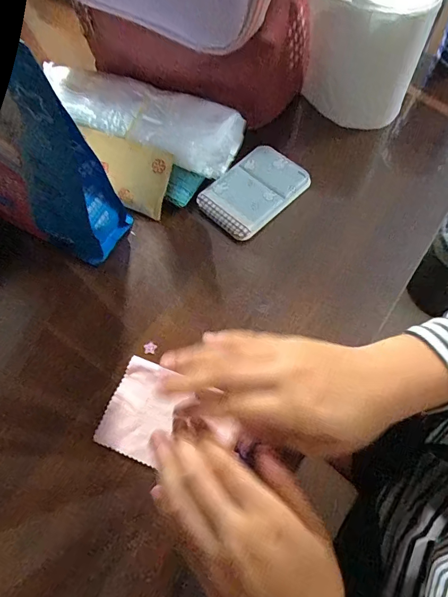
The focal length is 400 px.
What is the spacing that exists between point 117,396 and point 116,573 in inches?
12.74

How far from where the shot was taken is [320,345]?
0.30m

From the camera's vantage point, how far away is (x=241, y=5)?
325mm

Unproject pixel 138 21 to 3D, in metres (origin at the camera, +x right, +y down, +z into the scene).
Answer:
(-0.077, -0.250, 0.361)

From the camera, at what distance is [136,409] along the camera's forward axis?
324mm

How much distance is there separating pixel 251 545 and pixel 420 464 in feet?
0.80

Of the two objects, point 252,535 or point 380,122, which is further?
point 380,122

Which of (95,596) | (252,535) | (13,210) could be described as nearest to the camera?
(252,535)

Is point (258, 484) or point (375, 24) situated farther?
point (375, 24)

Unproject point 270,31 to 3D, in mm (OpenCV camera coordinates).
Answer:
(41, -231, 346)

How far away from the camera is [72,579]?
1.587 ft

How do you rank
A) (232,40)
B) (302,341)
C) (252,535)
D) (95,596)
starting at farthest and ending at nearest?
(95,596) → (232,40) → (302,341) → (252,535)

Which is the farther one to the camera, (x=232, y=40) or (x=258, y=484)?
(x=232, y=40)

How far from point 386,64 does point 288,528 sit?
40.9 cm

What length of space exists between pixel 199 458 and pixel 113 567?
0.37 metres

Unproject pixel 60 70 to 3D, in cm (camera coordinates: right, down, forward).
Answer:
(-17.0, -23.8, 41.8)

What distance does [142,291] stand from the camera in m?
0.38

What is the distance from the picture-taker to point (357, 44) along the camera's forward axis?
0.38 m

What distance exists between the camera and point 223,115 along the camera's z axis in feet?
1.25

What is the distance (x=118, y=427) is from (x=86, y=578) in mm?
306

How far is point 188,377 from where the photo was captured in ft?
0.87

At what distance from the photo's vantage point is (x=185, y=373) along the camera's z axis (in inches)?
10.46

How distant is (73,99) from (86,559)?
53.1cm
